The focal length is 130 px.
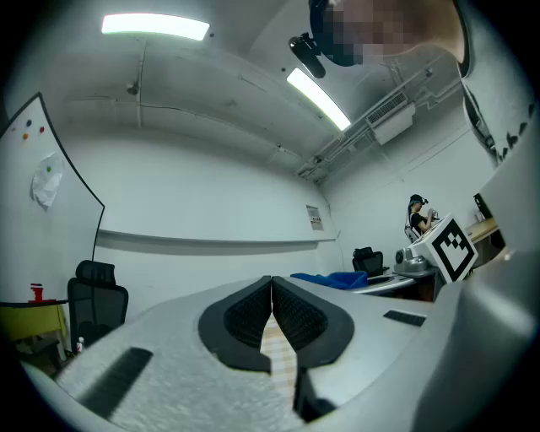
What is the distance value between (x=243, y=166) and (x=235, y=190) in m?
0.528

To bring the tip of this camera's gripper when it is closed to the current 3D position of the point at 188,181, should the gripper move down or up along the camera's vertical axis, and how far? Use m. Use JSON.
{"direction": "up", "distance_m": 0.476}

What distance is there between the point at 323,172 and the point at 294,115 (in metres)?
1.523

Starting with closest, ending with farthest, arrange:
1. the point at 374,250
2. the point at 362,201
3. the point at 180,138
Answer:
the point at 180,138
the point at 374,250
the point at 362,201

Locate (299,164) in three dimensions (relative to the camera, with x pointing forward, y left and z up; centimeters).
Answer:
(260.0, -63.4, 111.6)

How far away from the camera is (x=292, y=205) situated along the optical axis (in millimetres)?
2273

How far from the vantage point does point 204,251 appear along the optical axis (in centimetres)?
133.7

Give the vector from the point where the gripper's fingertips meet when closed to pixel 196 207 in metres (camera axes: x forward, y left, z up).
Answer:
(1.236, 0.855, 0.142)

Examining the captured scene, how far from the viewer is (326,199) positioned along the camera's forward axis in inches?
117.03

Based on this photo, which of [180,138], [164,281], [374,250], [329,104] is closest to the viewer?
[164,281]

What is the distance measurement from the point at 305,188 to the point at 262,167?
1.098 meters

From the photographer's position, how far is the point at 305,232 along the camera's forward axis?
2159mm

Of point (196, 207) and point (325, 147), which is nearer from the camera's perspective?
point (196, 207)

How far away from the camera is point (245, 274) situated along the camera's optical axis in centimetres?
147.2

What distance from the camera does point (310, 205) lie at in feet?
8.439

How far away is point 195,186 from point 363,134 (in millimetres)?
3040

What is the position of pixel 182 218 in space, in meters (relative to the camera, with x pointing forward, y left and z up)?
(1.218, 0.940, -0.027)

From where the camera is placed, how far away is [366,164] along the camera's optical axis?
219.7cm

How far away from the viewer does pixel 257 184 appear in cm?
201.9

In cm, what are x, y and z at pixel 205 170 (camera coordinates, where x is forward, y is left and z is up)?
(160.1, 89.1, 63.4)

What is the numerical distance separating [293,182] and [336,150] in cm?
114.7

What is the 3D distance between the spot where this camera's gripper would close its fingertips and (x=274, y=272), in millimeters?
1744

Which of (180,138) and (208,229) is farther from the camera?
(180,138)

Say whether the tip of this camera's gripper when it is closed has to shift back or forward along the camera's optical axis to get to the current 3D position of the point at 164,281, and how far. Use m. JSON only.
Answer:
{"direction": "forward", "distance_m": 0.876}

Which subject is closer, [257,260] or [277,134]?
[257,260]

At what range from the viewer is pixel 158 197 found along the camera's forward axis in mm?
1135

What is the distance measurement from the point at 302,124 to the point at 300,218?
5.623 ft
